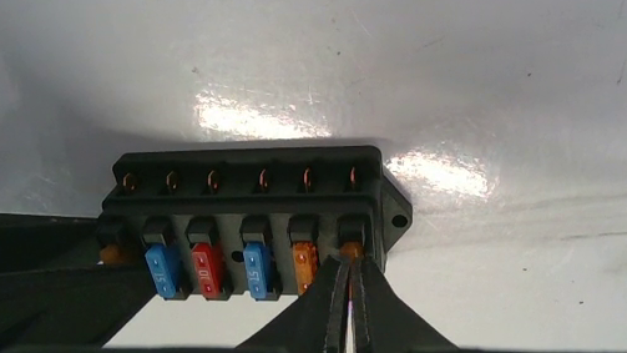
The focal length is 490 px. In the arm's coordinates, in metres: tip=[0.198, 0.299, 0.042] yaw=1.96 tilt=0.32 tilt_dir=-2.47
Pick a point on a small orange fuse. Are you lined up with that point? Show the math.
Small orange fuse: pixel (303, 252)
Where the gripper would land: (343, 248)
Error right in the image ≈ -0.012 m
Error up in the image ≈ 0.003 m
Image right, in the arm's axes = (cos(yaw), sin(yaw)) = (cos(1.96), sin(1.96)) = (-0.379, 0.925)
Image up, in the arm's axes = (-sin(yaw), cos(yaw)) = (-0.925, -0.379)
Move = error right × image right + error up × image up = -0.012 × (-0.379, 0.925) + 0.003 × (-0.925, -0.379) = (0.002, -0.012) m
New position = tip + move = (0.198, 0.299) + (0.002, -0.012) = (0.200, 0.287) m
Distance to move = √(0.002² + (-0.012)²) = 0.012 m
Lined up (within 0.02 m)? 0.012 < 0.02, so yes
